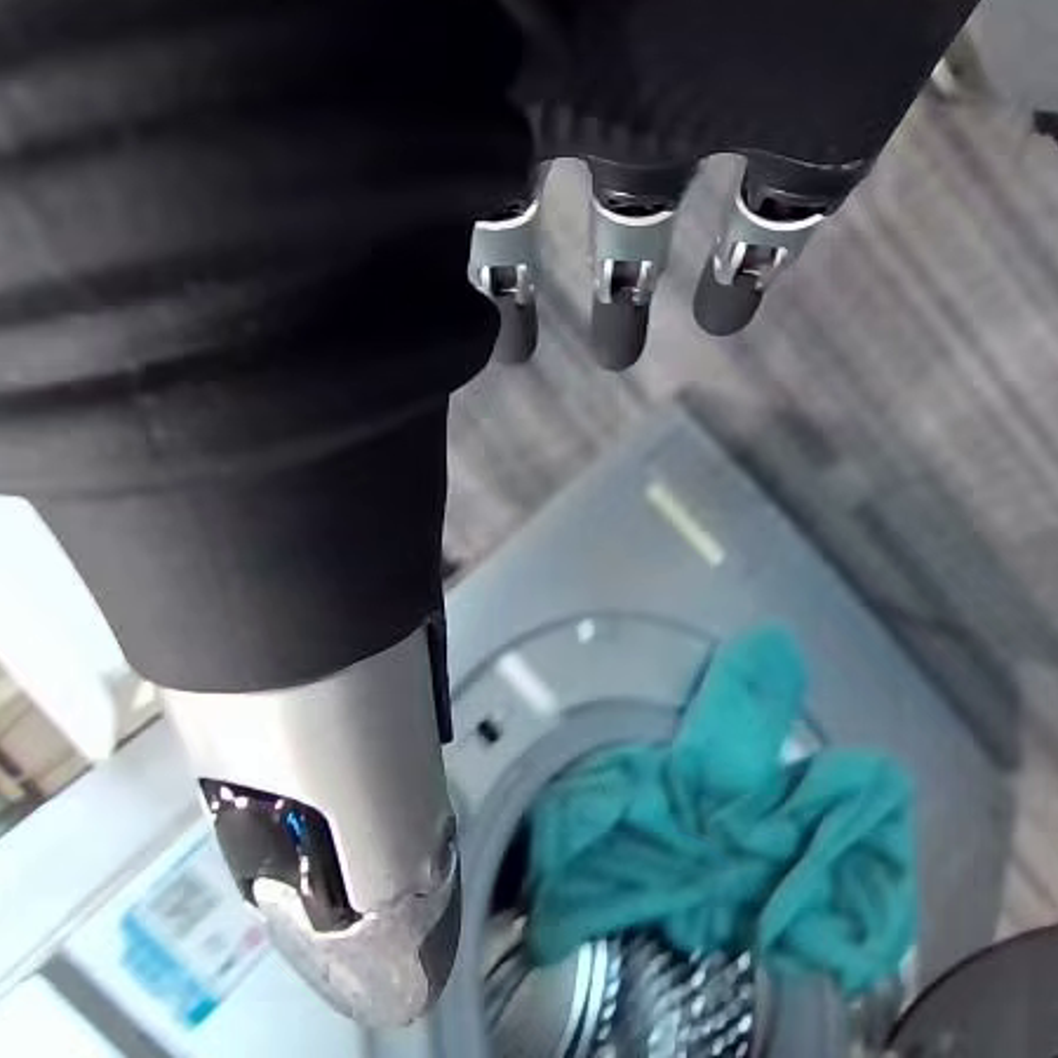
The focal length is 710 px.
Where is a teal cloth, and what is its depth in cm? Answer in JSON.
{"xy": [701, 840], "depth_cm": 54.9}
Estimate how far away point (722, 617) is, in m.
0.636
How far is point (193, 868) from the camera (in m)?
0.360
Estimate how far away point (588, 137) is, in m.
0.080
